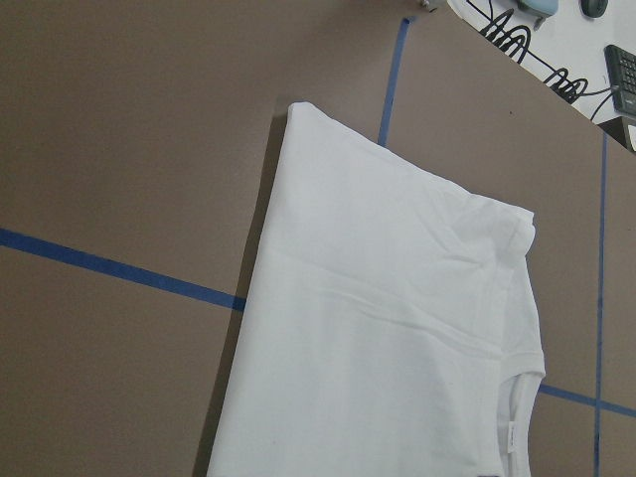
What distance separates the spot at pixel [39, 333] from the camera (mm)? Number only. 280
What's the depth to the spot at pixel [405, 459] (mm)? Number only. 407
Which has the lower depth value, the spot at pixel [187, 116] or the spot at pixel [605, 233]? spot at pixel [187, 116]
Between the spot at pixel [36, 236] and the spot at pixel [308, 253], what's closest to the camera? spot at pixel [36, 236]
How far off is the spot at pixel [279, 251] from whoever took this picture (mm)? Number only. 373
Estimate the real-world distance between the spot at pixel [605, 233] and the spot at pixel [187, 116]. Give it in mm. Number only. 603
